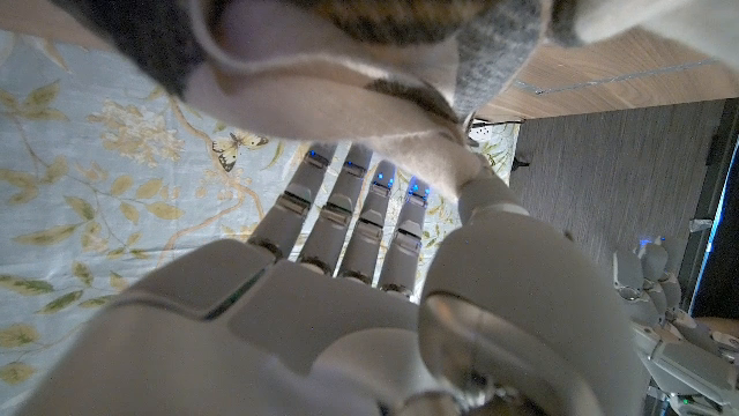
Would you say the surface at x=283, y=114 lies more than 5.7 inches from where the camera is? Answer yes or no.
no

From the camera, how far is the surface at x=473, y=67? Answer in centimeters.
9.4

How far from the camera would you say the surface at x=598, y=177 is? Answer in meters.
1.460

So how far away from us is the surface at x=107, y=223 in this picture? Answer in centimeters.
34.9

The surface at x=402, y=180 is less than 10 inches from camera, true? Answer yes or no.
no

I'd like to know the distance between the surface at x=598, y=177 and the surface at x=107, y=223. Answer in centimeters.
199.2

